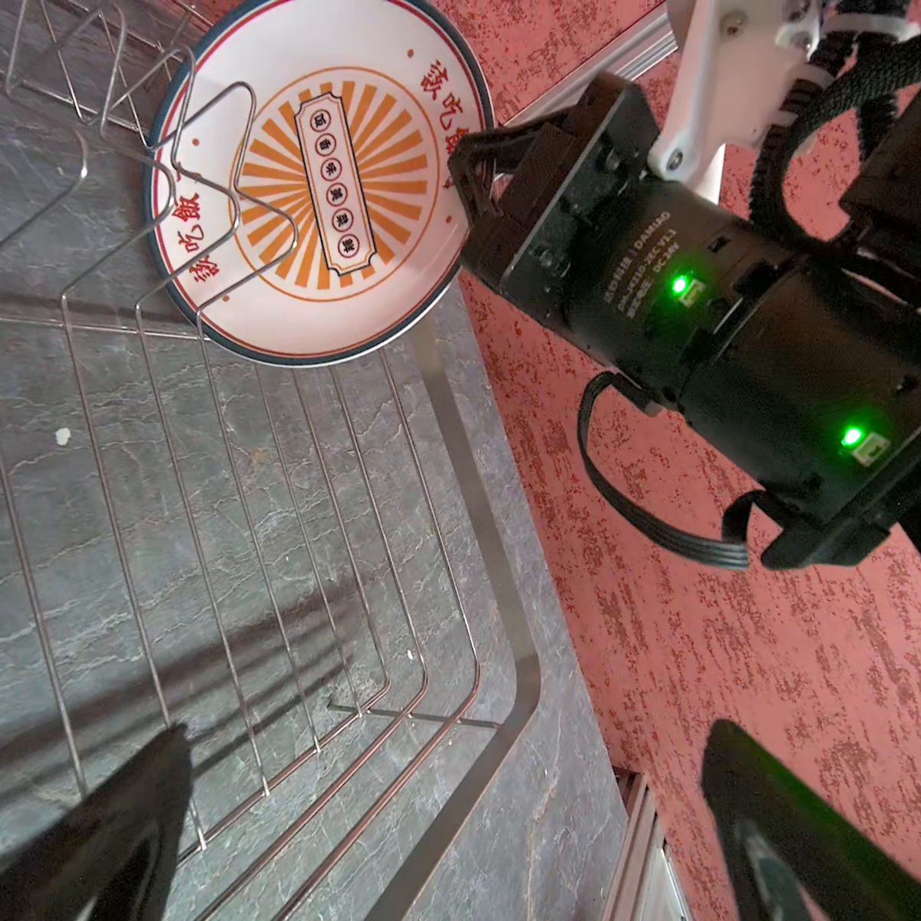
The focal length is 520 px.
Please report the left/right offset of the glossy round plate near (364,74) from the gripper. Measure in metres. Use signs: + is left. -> +0.040
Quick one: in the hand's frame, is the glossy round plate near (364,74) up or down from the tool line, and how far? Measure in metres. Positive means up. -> +0.130
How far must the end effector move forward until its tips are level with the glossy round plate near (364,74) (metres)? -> 0.240
